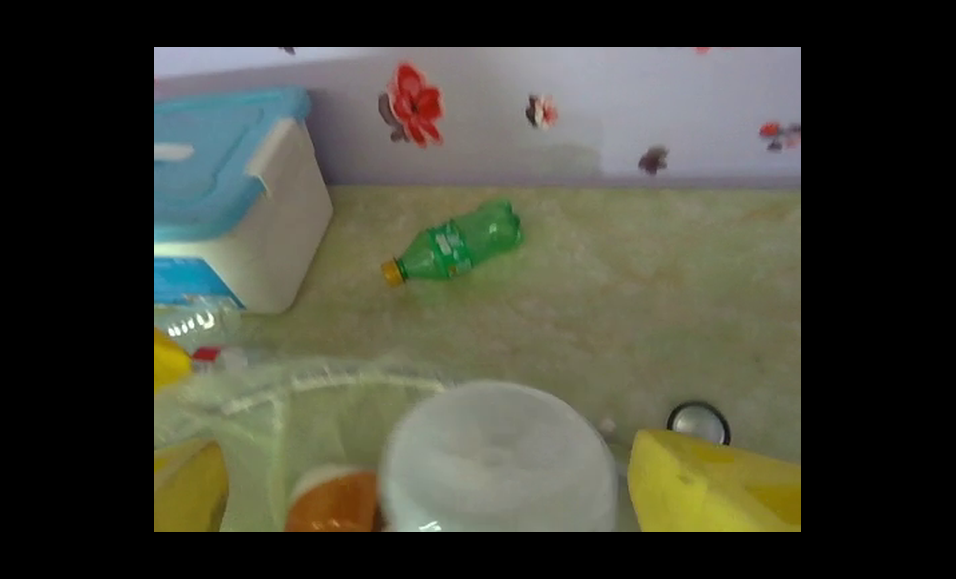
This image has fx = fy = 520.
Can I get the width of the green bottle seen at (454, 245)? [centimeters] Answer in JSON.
{"estimate_cm": 5.9}

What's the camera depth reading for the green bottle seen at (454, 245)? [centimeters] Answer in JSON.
{"estimate_cm": 55.6}

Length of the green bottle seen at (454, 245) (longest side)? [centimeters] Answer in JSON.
{"estimate_cm": 16.2}

